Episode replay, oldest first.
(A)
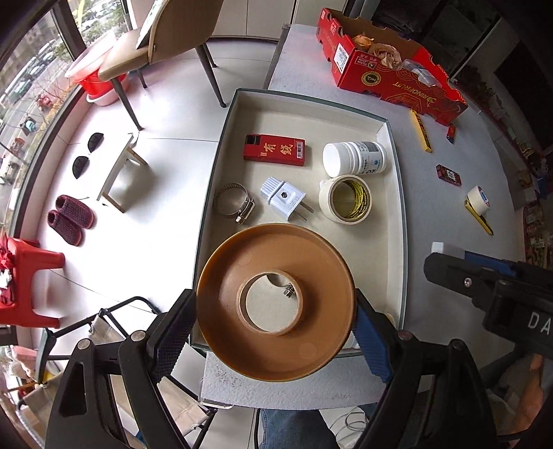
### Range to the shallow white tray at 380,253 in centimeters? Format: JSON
{"estimate_cm": 22.2}

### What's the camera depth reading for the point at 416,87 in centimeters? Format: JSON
{"estimate_cm": 23.6}

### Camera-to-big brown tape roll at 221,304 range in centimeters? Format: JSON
{"estimate_cm": 10.8}

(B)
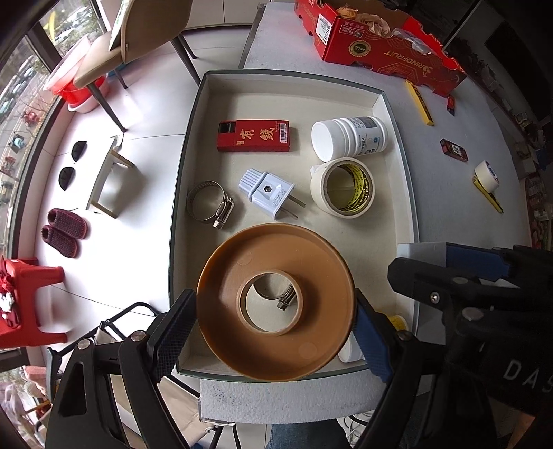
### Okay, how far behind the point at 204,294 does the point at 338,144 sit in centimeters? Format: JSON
{"estimate_cm": 5.2}

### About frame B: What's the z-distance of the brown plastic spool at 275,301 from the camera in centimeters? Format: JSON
{"estimate_cm": 17.3}

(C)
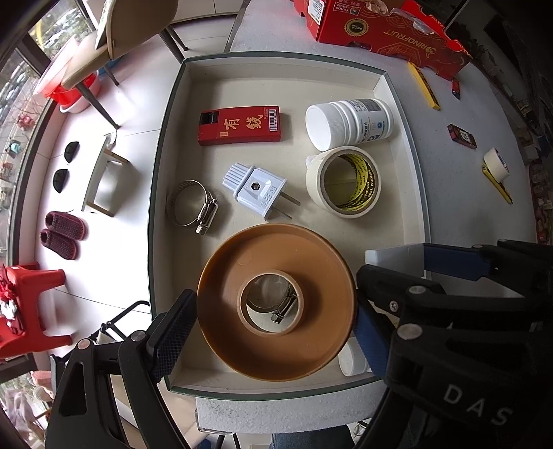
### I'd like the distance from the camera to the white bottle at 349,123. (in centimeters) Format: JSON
{"estimate_cm": 13.2}

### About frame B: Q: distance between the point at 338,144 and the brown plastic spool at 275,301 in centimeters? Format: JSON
{"estimate_cm": 14.2}

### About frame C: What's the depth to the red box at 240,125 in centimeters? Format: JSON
{"estimate_cm": 15.4}

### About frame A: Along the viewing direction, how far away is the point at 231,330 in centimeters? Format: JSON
{"estimate_cm": 10.2}

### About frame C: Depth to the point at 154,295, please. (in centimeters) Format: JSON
{"estimate_cm": 12.0}

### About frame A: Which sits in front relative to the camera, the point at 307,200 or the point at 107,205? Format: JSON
{"estimate": "point at 307,200"}

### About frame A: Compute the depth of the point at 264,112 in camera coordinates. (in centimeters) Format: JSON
{"estimate_cm": 24.6}

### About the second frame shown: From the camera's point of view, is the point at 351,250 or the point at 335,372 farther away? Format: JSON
{"estimate": "point at 351,250"}

